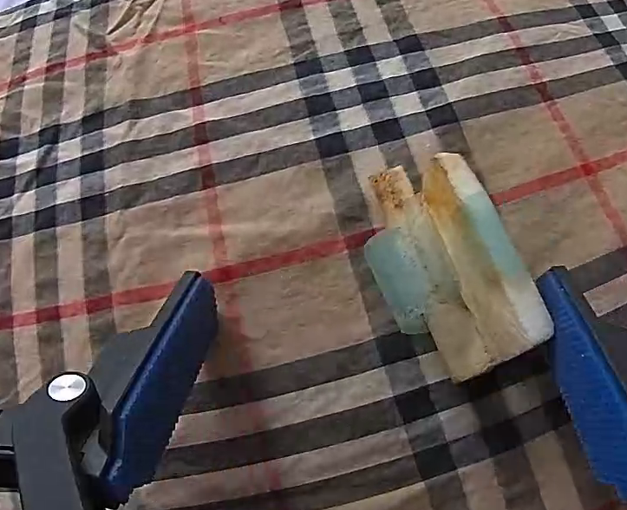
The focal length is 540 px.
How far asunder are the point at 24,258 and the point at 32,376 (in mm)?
34

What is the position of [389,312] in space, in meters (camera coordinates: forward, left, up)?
(0.126, -0.018, -0.014)

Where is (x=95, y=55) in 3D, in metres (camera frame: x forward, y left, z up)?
(0.161, 0.076, 0.064)

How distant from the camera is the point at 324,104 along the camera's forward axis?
0.485 feet

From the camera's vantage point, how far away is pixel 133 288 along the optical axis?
132 mm

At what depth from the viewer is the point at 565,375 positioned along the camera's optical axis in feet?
0.318

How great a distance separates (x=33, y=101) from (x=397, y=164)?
0.398 feet

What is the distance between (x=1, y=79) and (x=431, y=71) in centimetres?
15.1

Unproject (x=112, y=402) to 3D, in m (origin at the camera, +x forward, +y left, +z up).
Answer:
(0.083, 0.033, -0.026)

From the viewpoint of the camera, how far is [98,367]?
0.090 m

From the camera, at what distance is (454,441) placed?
0.114 m

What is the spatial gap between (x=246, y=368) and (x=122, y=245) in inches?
1.84

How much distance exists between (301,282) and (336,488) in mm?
50

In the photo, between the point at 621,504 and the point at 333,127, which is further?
the point at 333,127

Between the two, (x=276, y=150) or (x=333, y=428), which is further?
(x=276, y=150)

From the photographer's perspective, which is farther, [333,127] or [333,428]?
[333,127]

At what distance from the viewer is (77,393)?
81 mm

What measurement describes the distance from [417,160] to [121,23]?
11.3 centimetres

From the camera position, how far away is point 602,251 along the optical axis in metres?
0.126

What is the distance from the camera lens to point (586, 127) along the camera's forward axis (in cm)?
13.9

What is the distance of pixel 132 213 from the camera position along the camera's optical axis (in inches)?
5.50
